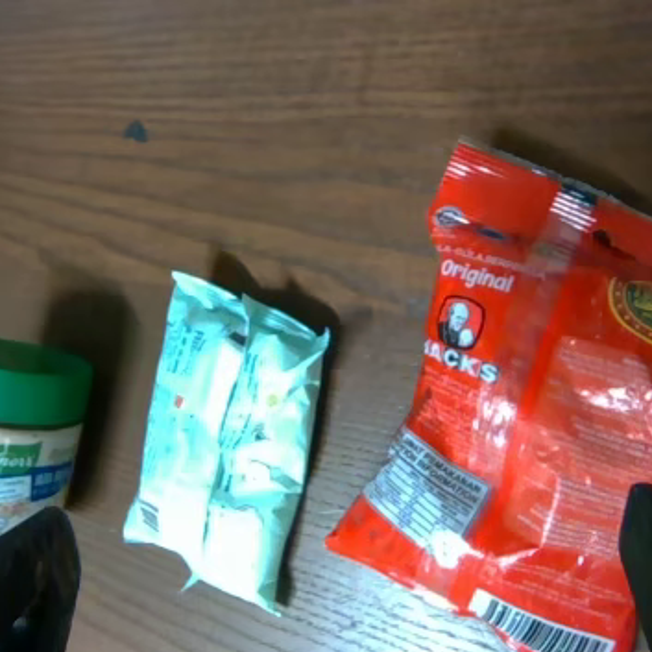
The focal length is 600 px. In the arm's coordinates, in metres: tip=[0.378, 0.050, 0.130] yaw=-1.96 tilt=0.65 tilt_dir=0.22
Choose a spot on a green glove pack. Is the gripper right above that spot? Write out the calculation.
Green glove pack: pixel (231, 418)
Going straight down, the gripper lands at: (467, 466)
Offset right in the image: about -0.096 m
Offset up in the image: about 0.013 m
Image right, in the arm's axes = (cos(yaw), sin(yaw)) = (cos(-1.96), sin(-1.96)) = (-0.379, -0.925)
Image up, in the arm's axes = (-sin(yaw), cos(yaw)) = (0.925, -0.379)
Move = offset right * image right + offset up * image up = -0.096 * (-0.379, -0.925) + 0.013 * (0.925, -0.379) = (0.048, 0.084) m
New position = tip + move = (0.378, 0.050) + (0.048, 0.084) = (0.426, 0.134) m
Length of the move = sqrt(0.048^2 + 0.084^2) = 0.097 m
Lined up (within 0.02 m)? 0.097 >= 0.02, so no
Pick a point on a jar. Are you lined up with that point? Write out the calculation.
Jar: pixel (10, 388)
Going straight down, the gripper lands at: (467, 466)
Offset right in the image: about -0.186 m
Offset up in the image: about 0.023 m
Image right, in the arm's axes = (cos(yaw), sin(yaw)) = (cos(-1.96), sin(-1.96)) = (-0.379, -0.925)
Image up, in the arm's axes = (-sin(yaw), cos(yaw)) = (0.925, -0.379)
Move = offset right * image right + offset up * image up = -0.186 * (-0.379, -0.925) + 0.023 * (0.925, -0.379) = (0.092, 0.163) m
New position = tip + move = (0.378, 0.050) + (0.092, 0.163) = (0.470, 0.213) m
Length of the move = sqrt(0.092^2 + 0.163^2) = 0.187 m
Lined up (within 0.02 m)? 0.187 >= 0.02, so no
